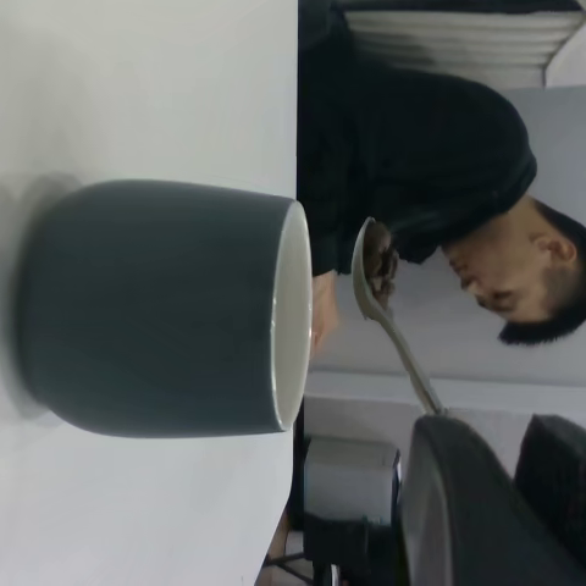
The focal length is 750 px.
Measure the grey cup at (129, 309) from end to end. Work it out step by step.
Actual span ≈ 10.8 cm
Edges: (14, 309), (309, 309)
Apparent span = 309 − 14 = 295 px
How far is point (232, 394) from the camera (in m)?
0.23
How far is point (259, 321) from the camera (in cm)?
21.8
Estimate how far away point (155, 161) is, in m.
0.37
